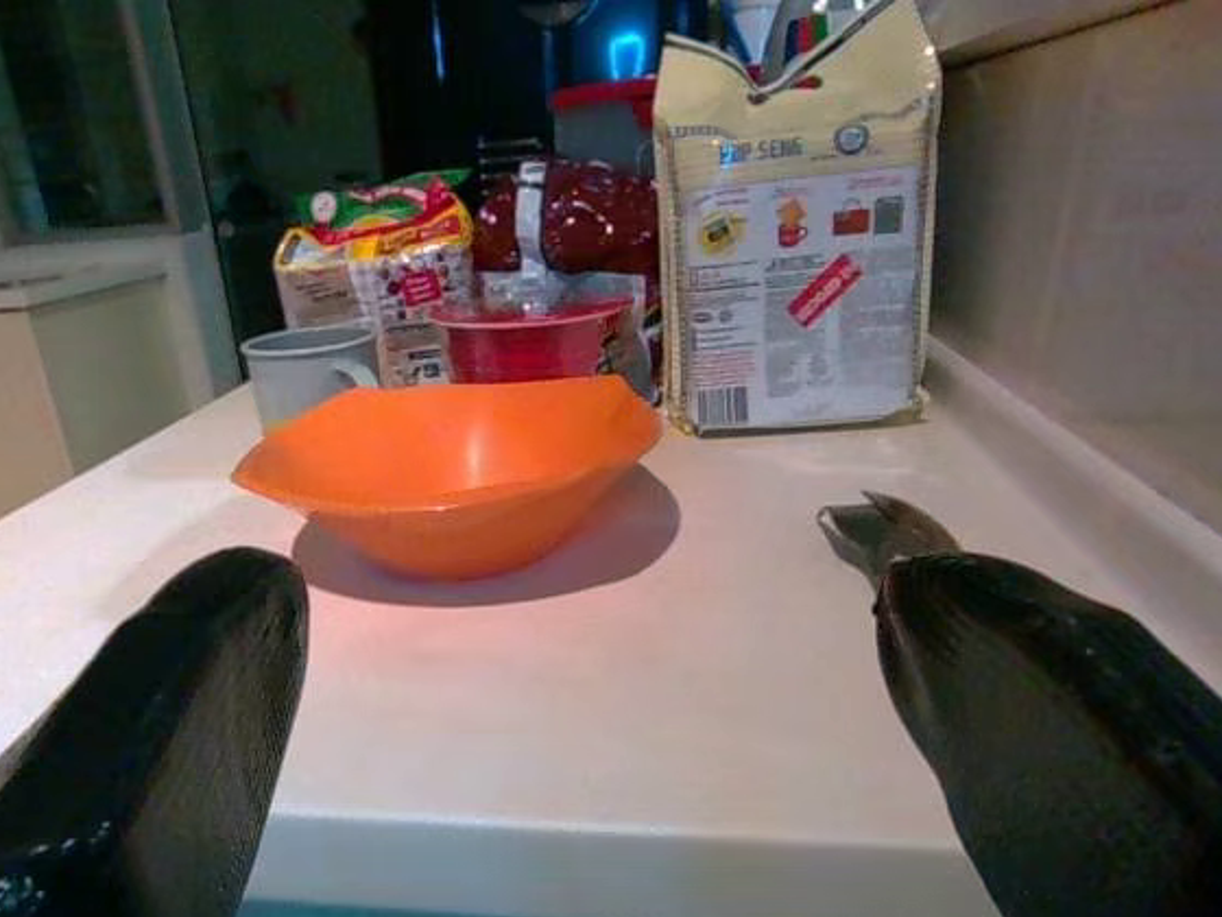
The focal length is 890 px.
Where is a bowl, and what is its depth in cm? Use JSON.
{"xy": [452, 468], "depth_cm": 46.0}
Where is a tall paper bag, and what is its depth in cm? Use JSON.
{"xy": [791, 230], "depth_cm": 48.8}
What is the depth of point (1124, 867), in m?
0.065
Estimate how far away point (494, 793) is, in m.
0.250
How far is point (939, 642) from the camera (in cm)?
9.0
